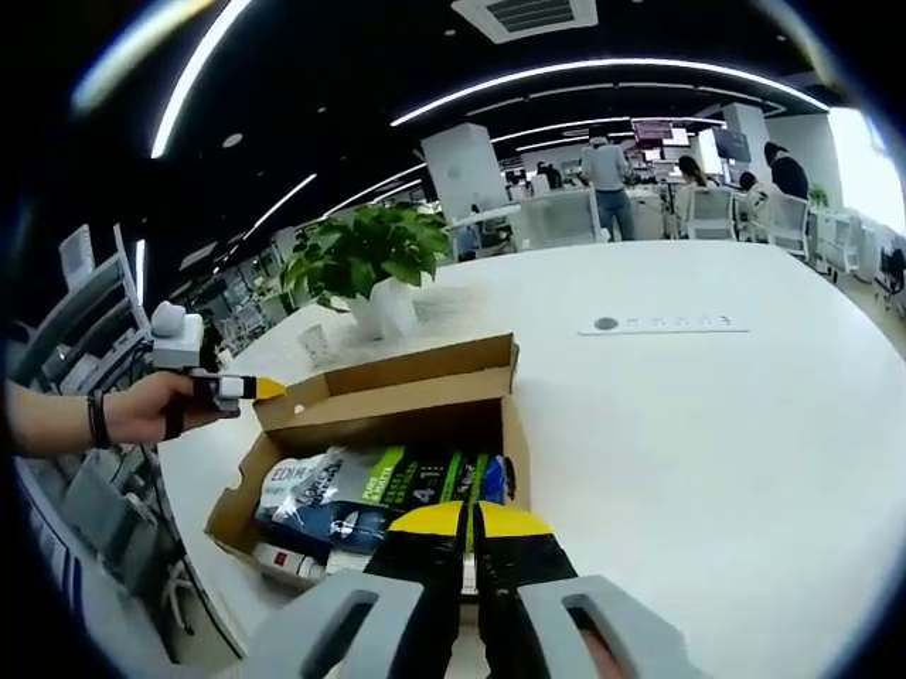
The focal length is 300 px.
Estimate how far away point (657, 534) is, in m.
0.167
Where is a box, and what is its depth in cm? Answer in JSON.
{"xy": [429, 409], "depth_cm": 24.4}
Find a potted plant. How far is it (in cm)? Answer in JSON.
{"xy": [363, 255], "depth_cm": 53.9}
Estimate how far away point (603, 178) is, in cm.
203.9
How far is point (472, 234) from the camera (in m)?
4.229
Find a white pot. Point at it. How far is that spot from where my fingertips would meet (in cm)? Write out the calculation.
Where the fingertips would meet: at (493, 486), depth ~ 12.8 cm
White pot: at (385, 317), depth ~ 63.3 cm
Forward = object depth - fingertip depth = 63.3 - 12.8 = 50.5 cm
Right of the fingertips ~ -19.2 cm
Down from the fingertips ~ -15.8 cm
Total distance = sqrt(forward**2 + right**2 + down**2) = sqrt(50.5**2 + (-19.2)**2 + (-15.8)**2) = 56.3 cm
